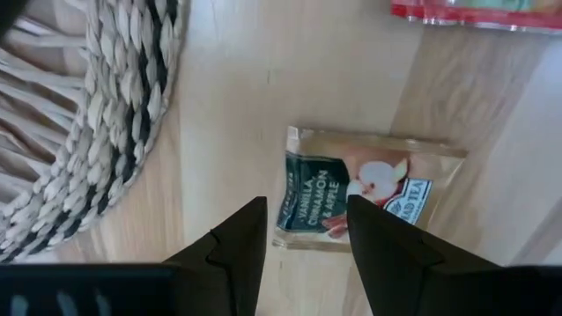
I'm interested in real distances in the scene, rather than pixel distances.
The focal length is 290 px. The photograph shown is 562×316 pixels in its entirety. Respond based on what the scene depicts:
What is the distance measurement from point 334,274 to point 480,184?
0.272ft

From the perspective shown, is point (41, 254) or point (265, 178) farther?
point (41, 254)

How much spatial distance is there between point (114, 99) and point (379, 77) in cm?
9.8

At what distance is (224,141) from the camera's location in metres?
0.115

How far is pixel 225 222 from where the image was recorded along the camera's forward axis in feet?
0.269

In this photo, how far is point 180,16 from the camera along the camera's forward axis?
9.3 centimetres

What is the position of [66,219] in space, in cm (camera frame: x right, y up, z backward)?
(-10.4, -3.0, -13.7)

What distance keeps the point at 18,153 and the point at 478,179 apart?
0.193m

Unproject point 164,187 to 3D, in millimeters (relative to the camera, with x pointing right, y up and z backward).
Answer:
(-52, -13, -127)

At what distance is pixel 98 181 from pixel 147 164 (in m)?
0.026

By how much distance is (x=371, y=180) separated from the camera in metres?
0.122

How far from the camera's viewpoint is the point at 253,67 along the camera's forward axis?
0.101 meters

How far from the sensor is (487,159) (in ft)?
0.381

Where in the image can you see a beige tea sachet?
(357,189)

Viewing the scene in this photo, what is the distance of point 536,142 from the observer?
0.112 m

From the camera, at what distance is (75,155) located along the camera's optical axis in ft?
0.389

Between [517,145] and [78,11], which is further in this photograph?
[517,145]

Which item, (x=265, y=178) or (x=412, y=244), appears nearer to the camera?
(x=412, y=244)
